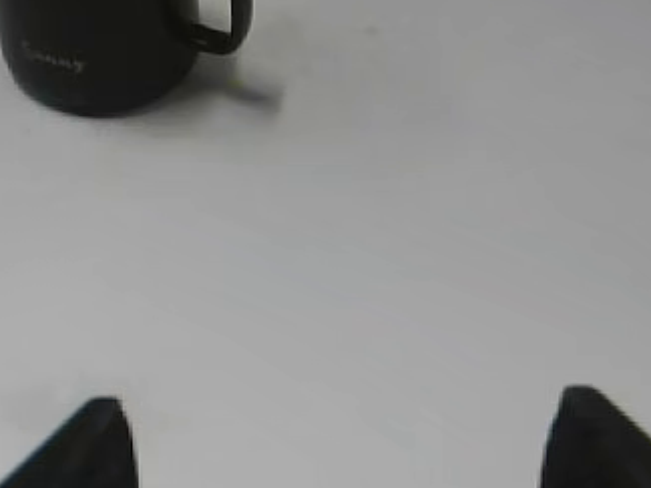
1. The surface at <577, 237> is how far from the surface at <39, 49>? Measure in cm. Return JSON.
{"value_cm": 23.7}
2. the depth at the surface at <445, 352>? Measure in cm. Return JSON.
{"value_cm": 37.2}
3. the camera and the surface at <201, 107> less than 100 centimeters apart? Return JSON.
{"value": true}
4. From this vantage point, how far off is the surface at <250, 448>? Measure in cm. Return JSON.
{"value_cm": 34.2}
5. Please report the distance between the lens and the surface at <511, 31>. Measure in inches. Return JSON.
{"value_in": 19.4}
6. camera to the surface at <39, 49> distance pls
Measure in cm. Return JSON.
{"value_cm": 41.6}
